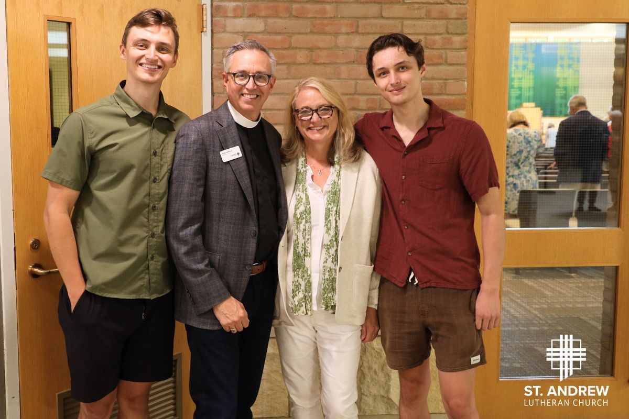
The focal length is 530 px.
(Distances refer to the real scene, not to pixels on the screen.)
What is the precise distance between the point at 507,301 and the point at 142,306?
219cm

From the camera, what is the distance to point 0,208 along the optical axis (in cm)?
207

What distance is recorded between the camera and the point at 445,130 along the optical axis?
210 centimetres

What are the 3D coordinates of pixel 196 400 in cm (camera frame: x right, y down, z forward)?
(-45, 74, 203)

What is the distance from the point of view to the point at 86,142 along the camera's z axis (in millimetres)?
1822

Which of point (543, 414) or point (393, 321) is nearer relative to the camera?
point (393, 321)

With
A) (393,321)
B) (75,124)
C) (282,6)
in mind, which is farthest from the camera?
(282,6)

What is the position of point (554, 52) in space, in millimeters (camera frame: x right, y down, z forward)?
(1390, -908, 3051)

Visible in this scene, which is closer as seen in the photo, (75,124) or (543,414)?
(75,124)

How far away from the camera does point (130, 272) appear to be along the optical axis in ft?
6.24

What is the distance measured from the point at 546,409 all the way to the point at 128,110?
2.91 metres

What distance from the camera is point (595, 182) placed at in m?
3.14

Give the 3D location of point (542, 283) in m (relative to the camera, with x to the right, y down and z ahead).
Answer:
(1.36, 0.44, 3.15)

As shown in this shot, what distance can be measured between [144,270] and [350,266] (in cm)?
79

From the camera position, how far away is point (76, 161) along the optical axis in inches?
71.1

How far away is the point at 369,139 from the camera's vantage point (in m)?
2.26

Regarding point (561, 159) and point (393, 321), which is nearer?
point (393, 321)

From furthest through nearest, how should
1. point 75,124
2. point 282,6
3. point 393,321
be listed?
point 282,6 → point 393,321 → point 75,124

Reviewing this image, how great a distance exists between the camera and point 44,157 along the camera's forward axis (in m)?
2.18

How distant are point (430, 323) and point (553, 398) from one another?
1.60 m

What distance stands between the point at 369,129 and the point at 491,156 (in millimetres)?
521

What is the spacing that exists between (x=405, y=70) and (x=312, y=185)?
1.92 feet

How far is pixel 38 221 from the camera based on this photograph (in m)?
2.17
